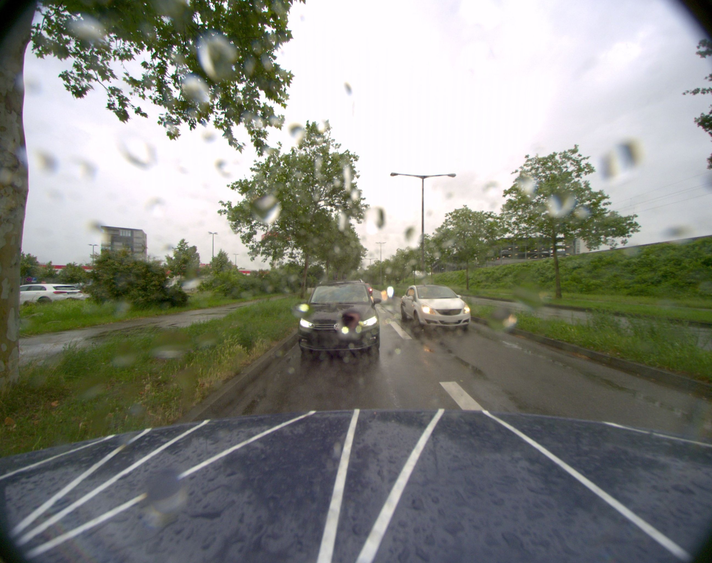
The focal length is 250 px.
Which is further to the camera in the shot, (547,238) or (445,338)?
(547,238)

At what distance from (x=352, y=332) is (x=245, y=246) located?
48.3ft

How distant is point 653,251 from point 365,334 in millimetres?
38312

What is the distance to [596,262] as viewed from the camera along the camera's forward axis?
31.1 meters

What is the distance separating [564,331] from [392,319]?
6.00 meters

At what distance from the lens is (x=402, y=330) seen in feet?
28.0

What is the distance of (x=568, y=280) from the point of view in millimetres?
31919

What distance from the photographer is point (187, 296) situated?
15.6 m

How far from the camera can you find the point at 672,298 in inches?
786

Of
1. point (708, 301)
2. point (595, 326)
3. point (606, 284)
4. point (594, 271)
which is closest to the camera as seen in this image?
point (595, 326)

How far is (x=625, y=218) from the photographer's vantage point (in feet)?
53.7

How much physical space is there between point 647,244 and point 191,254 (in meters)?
54.7

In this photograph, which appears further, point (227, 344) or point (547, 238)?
point (547, 238)

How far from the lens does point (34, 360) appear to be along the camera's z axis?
9.42ft

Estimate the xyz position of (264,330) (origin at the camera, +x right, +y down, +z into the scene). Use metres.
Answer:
(-2.75, 1.37, 7.42)

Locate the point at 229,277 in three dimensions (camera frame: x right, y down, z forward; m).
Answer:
(-11.13, -0.56, 21.80)

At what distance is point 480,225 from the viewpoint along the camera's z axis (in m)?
32.6

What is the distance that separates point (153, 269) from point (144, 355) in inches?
468

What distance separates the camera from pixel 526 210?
18.8 metres

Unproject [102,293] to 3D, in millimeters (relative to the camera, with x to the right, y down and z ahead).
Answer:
(-12608, 462, 12368)

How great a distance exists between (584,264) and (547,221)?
22581 millimetres

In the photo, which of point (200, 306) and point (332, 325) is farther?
point (200, 306)

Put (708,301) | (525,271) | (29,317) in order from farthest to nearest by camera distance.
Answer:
(525,271) → (708,301) → (29,317)
